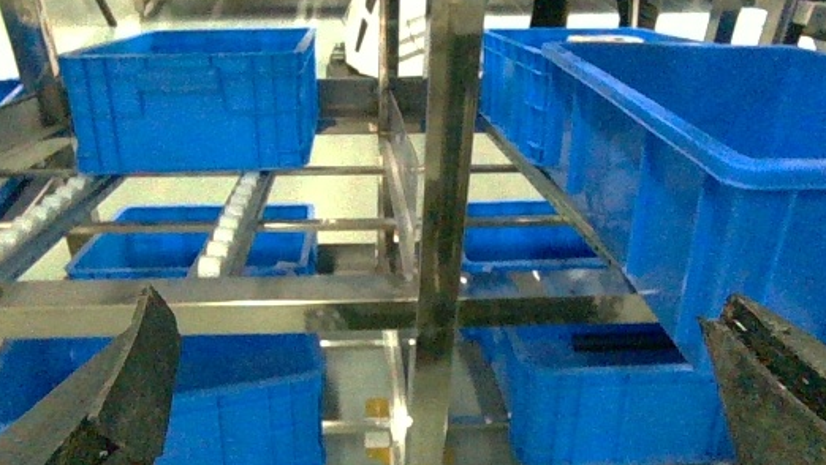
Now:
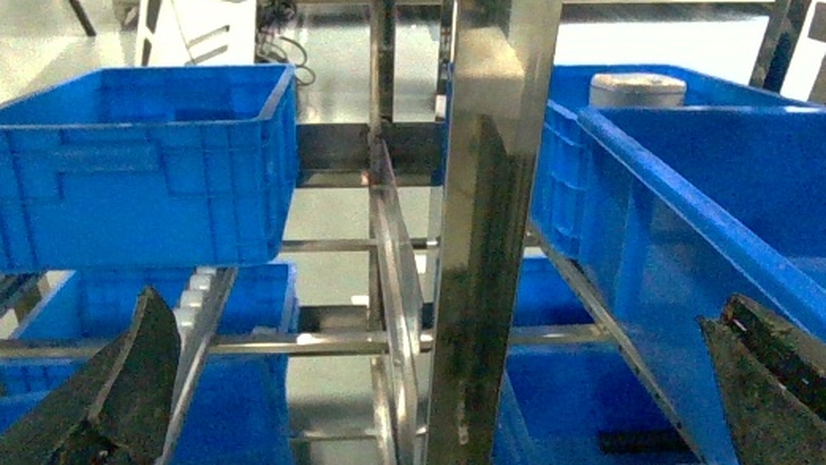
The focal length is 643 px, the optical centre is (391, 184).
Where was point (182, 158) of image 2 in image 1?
[236, 82]
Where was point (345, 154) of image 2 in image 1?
[358, 106]
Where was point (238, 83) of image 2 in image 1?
[268, 43]
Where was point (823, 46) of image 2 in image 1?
[763, 13]
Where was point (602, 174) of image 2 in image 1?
[559, 91]
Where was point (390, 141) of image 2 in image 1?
[395, 93]
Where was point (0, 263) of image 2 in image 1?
[94, 166]
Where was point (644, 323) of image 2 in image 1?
[585, 190]
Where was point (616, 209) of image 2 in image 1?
[568, 114]
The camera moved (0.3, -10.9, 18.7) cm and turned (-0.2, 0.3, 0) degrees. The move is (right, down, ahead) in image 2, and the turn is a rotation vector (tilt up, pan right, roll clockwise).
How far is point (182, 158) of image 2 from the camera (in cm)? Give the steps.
Match in image 1: (236, 82)
Lens distortion: small
Without the rotation = (236, 82) rotated by (0.2, -0.3, 0) degrees = (232, 80)
Disparity in y = 80 - 158 = -78 px
Pixels from centre = 80 - 184 = -104 px
Depth = (focal length * move down - pixels from centre * move ahead) / disparity = (643 * (-10.9) - (-104) * 18.7) / (-78) = (-7008.7 - (-1944.8)) / (-78) = -5063.9 / (-78) = 64.9 cm
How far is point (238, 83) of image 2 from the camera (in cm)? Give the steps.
Match in image 1: (268, 43)
Lens distortion: small
Without the rotation = (268, 43) rotated by (0.2, -0.3, 0) degrees = (264, 41)
Disparity in y = 41 - 83 = -42 px
Pixels from centre = 41 - 184 = -143 px
Depth = (focal length * move down - pixels from centre * move ahead) / disparity = (643 * (-10.9) - (-143) * 18.7) / (-42) = (-7008.7 - (-2674.1)) / (-42) = -4334.6 / (-42) = 103.2 cm
